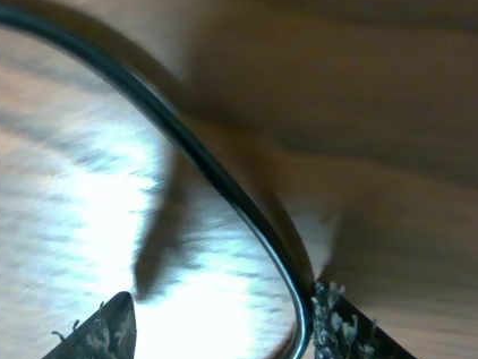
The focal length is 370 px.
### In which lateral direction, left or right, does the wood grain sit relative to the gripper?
Easy: right.

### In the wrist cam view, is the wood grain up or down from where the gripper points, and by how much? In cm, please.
Just 5.7 cm up.

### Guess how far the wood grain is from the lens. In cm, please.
The camera is 7.3 cm from the wood grain.

